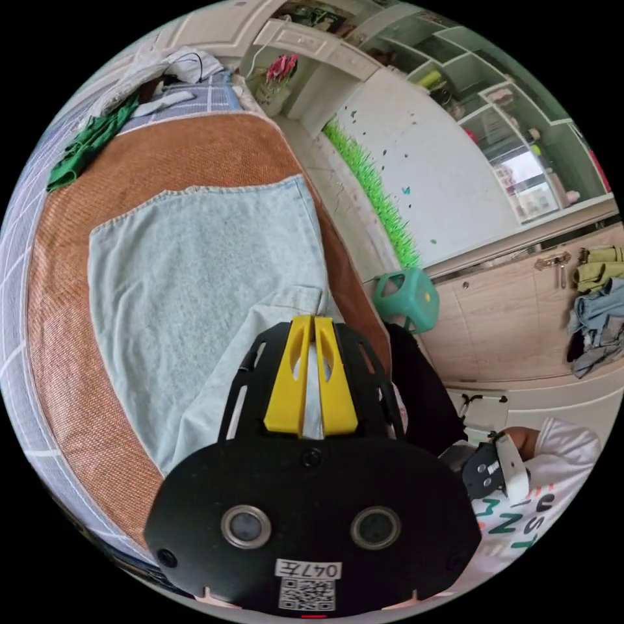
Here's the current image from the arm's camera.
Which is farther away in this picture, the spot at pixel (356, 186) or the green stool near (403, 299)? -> The spot at pixel (356, 186)
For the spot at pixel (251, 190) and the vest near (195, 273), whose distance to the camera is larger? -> The spot at pixel (251, 190)
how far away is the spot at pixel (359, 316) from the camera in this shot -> 410 mm
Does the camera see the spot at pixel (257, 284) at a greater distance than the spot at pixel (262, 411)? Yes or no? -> Yes
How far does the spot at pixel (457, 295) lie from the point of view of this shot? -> 1180 mm
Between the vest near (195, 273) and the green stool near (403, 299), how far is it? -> 1070 mm
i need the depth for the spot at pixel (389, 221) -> 1356 mm
